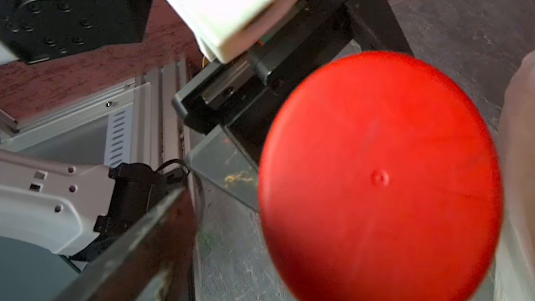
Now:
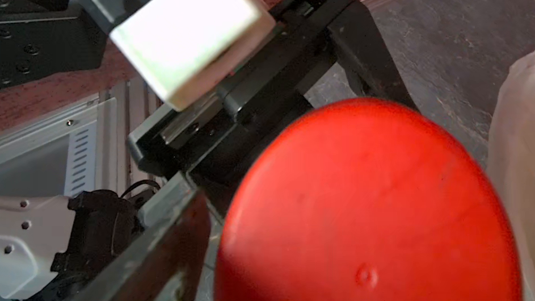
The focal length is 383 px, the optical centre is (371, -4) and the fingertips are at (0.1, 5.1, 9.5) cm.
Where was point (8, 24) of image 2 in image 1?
[68, 0]
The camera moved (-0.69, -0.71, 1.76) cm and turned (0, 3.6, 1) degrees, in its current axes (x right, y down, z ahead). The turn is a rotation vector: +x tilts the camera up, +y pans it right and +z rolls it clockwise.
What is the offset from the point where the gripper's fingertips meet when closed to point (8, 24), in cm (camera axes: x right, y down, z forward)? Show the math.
In image 1: (68, 0)
Lens distortion: small
With the camera's turn undone = (68, 0) rotated by (0, -3.6, -1) degrees = (27, 6)
Parallax in x = 27 − 8 = 19 px
Pixels from centre = 27 − 371 = -344 px
Depth = (focal length × move right − pixels from centre × move ahead) ÷ parallax = (383 × (-0.69) − (-344) × 1.76) ÷ 19 = (-264.27 − (-605.44)) ÷ 19 = 341.17 ÷ 19 = 18.0 cm
Right of the camera = (x − centre x) × depth ÷ focal length = (8 − 371) × 18.0 ÷ 383 = -17.1 cm
Down from the camera = (y − centre y) × depth ÷ focal length = (24 − (-4)) × 18.0 ÷ 383 = 1.3 cm
Offset = (right, down, depth) − fingertips = (-17.1, 1.3, 18.0) − (0.1, 5.1, 9.5) = (-17.2, -3.8, 8.5) cm
Between the fingers? no
